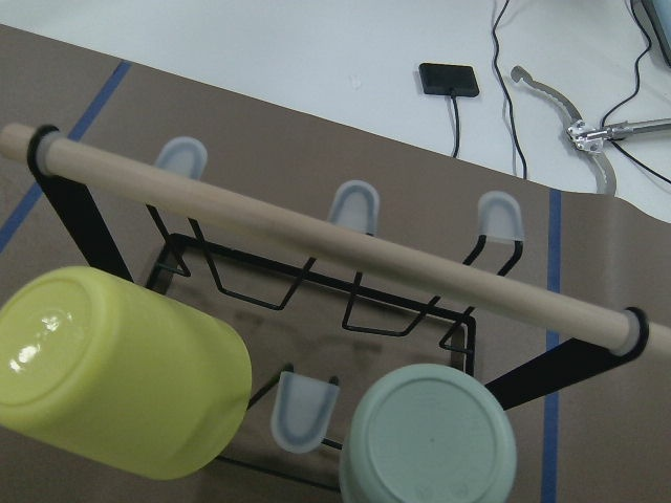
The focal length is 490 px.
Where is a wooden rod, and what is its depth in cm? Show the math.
Location: (315, 225)
Edges: (42, 151), (638, 337)
Size in pixels = sqrt((638 - 42)**2 + (337 - 151)**2) = 624 px
Physical size ~ 21.9 cm
Distance from the camera = focal length * physical size / size in pixels = 490 * 21.9 / 624 = 17.2 cm
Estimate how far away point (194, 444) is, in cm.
19.7
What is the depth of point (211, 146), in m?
0.405
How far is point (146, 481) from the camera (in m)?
0.286
